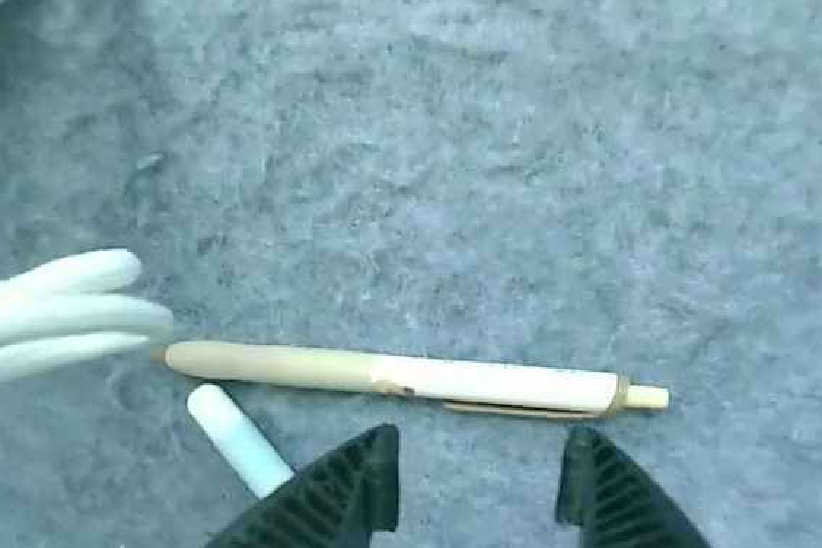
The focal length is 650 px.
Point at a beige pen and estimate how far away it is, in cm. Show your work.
Location: (402, 382)
Edge pixels: (164, 360), (668, 402)
Size in pixels = sqrt((668 - 164)**2 + (402 - 360)**2) = 506 px
Physical size ~ 14.2 cm
Distance = focal length * physical size / size in pixels = 650 * 14.2 / 506 = 18.2 cm
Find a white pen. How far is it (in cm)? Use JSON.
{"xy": [255, 462], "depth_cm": 19.0}
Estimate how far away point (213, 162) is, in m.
0.186
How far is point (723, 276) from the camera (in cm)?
16.6
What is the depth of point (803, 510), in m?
0.173
